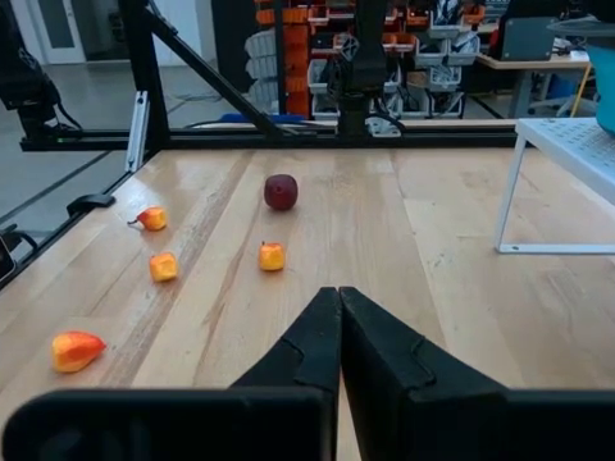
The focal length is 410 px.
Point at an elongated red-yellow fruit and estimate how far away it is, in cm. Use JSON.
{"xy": [78, 346], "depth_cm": 31.0}
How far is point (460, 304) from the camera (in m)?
0.364
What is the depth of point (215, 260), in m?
0.441
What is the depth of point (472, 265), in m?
0.416
